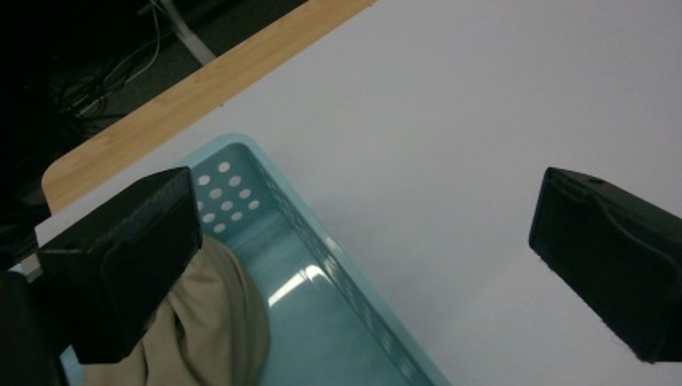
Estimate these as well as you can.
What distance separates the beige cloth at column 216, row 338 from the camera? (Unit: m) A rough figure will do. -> approximately 0.18 m
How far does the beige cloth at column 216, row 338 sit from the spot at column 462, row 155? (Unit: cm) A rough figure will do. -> approximately 22 cm
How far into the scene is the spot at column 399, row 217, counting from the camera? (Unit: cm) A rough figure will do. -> approximately 26 cm
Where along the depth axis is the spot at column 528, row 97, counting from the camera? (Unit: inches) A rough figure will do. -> approximately 12 in
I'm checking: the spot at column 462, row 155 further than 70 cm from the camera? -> no
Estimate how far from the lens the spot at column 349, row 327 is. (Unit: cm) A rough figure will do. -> approximately 23 cm
